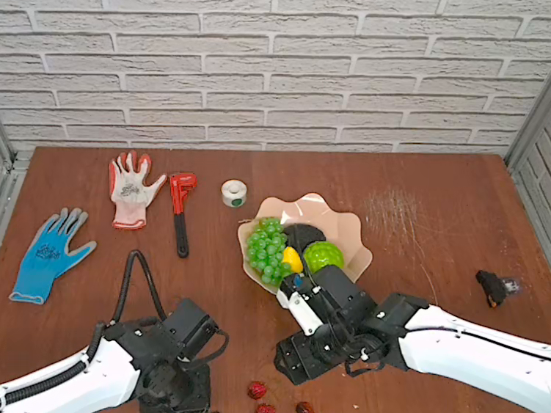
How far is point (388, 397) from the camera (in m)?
0.892
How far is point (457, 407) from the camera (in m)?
0.883
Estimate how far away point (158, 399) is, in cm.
71.3
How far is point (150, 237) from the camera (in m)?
1.100
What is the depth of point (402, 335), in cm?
59.4
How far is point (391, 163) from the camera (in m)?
1.257
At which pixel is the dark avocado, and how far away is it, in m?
(301, 235), 1.031 m
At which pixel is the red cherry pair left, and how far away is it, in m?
(257, 390), 0.873 m
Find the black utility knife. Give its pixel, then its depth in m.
(495, 288), 1.015 m
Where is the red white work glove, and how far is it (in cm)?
(132, 190), 116.1 cm
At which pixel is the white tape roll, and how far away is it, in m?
(235, 192), 1.149 m
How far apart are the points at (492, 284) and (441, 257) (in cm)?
10.6
